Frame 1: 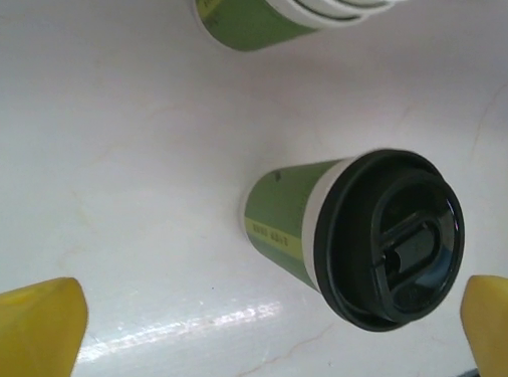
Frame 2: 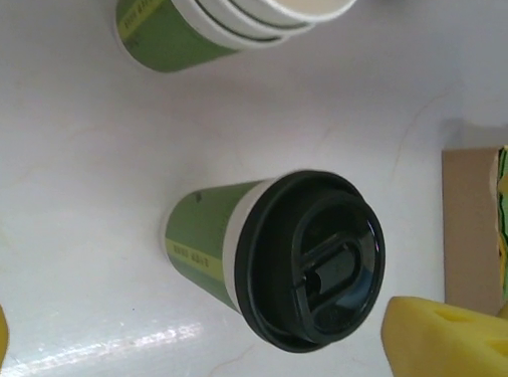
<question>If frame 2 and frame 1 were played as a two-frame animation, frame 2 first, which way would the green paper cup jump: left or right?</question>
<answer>Right.</answer>
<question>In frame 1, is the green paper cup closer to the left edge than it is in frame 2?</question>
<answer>No.</answer>
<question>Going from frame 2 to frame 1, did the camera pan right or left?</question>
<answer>Left.</answer>
